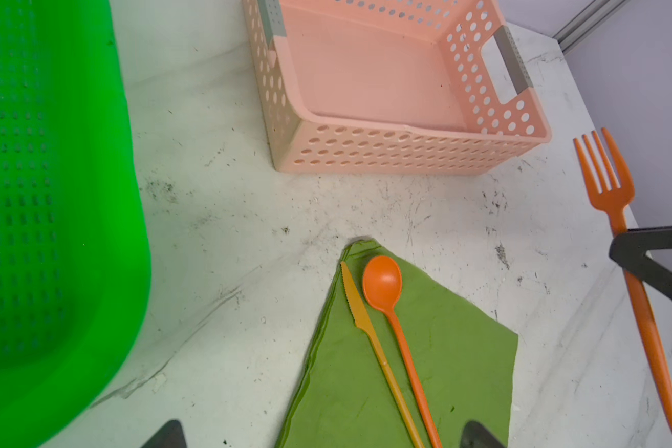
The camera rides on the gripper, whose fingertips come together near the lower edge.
what correction lines the end effector up with the bright green perforated tray seen at (121, 209)? horizontal and vertical
=> left by 86mm, up by 35mm
Is the separation between the orange knife seen at (367, 331) and the tool tip below 500mm? Reply YES or NO.
=> YES
What distance is the bright green perforated tray seen at (121, 209) from the camera at?
=> 147mm
